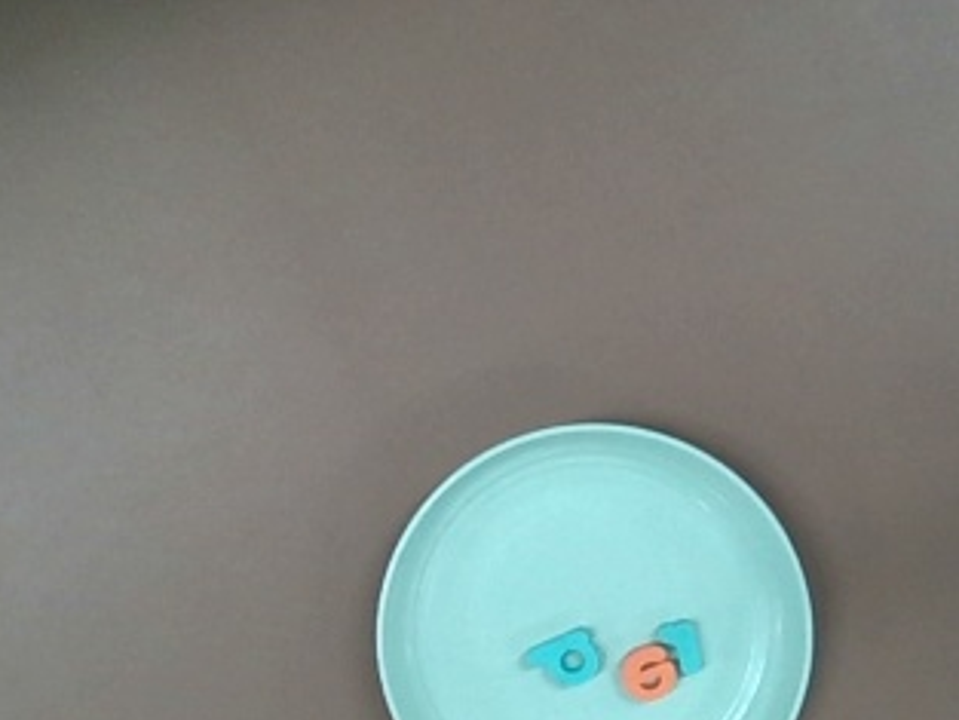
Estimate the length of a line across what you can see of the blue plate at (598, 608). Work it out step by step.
Real size ≈ 19.9 cm
Edges: (378, 638), (810, 638)
Size in pixels = 810 - 378 = 432 px
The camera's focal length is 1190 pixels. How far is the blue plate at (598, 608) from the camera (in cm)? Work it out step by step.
Distance = focal length × real size / size in pixels = 1190 × 19.9 / 432 = 54.8 cm
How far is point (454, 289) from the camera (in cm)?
55.7
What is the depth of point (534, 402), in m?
0.560
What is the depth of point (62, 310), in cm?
56.6
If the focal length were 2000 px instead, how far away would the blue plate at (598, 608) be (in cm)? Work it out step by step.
Distance = focal length × real size / size in pixels = 2000 × 19.9 / 432 = 92.1 cm
